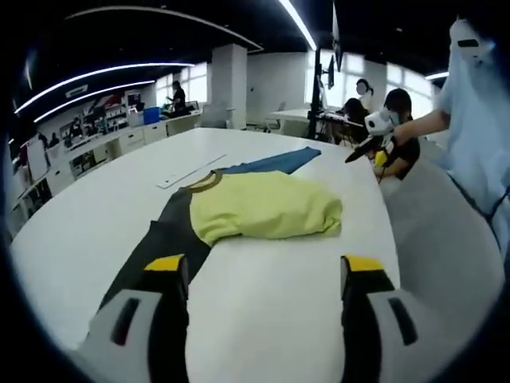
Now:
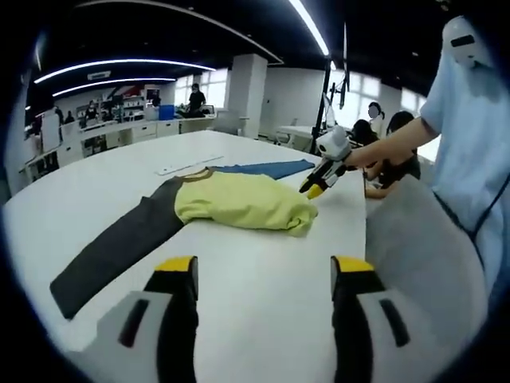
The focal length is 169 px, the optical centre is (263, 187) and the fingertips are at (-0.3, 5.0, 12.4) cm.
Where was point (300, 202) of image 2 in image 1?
[330, 198]
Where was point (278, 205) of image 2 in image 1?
[310, 206]
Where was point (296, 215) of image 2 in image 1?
[329, 214]
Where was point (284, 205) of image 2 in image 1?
[316, 205]
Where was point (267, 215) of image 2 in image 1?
[301, 220]
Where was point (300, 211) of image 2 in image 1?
[333, 209]
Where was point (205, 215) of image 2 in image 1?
[234, 232]
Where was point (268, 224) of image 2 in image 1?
[306, 229]
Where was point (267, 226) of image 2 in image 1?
[304, 232]
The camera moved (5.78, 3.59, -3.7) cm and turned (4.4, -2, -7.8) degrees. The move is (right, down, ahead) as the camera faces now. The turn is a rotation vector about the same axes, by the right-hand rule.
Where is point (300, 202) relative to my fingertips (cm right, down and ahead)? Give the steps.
Same point in image 1: (330, 198)
Lens distortion: too large to triangulate
Estimated depth ~ 32.8 cm
Right of the camera = (x - centre x) * depth / focal length = (300 - 263) * 32.8 / 169 = 7.2 cm
Down from the camera = (y - centre y) * depth / focal length = (202 - 187) * 32.8 / 169 = 2.9 cm
From the fingertips = (right, down, depth) - fingertips = (7.2, 2.9, 32.8) - (-0.3, 5.0, 12.4) = (7.5, -2.1, 20.4) cm
Between the fingers? no
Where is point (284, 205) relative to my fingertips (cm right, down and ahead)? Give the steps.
Same point in image 1: (316, 205)
Lens distortion: too large to triangulate
Estimated depth ~ 32.1 cm
Right of the camera = (x - centre x) * depth / focal length = (284 - 263) * 32.1 / 169 = 4.0 cm
Down from the camera = (y - centre y) * depth / focal length = (205 - 187) * 32.1 / 169 = 3.4 cm
From the fingertips = (right, down, depth) - fingertips = (4.0, 3.4, 32.1) - (-0.3, 5.0, 12.4) = (4.3, -1.6, 19.7) cm
Between the fingers? no
